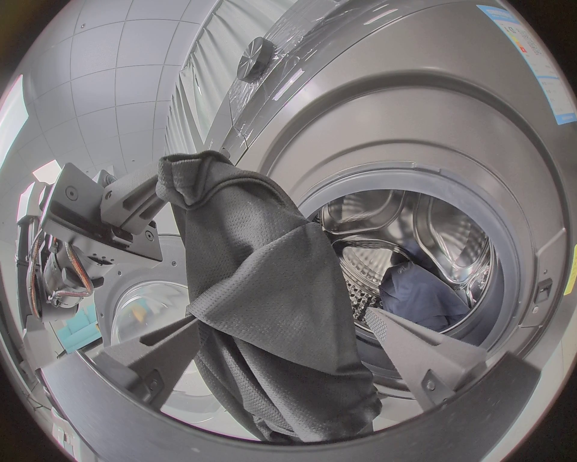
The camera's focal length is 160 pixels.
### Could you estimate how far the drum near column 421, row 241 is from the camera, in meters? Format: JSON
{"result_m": 0.317}

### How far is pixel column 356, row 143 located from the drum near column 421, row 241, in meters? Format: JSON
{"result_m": 0.350}

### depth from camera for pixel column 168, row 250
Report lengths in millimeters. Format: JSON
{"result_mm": 231}

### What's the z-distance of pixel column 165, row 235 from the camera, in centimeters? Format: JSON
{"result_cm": 24.5}

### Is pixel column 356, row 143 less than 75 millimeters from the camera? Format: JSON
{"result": false}

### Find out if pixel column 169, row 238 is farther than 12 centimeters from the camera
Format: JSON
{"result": true}

